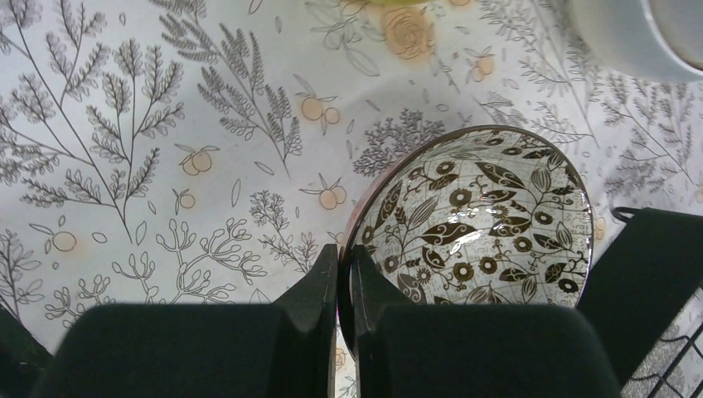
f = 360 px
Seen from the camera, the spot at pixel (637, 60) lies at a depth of 17.4 centimeters.
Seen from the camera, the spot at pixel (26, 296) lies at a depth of 15.9 centimeters.
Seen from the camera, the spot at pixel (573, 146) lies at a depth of 23.3 centimeters.
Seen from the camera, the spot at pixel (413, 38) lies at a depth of 19.3 centimeters.
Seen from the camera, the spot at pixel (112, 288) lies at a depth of 16.7 centimeters.
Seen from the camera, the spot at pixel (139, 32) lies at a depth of 15.7 centimeters.
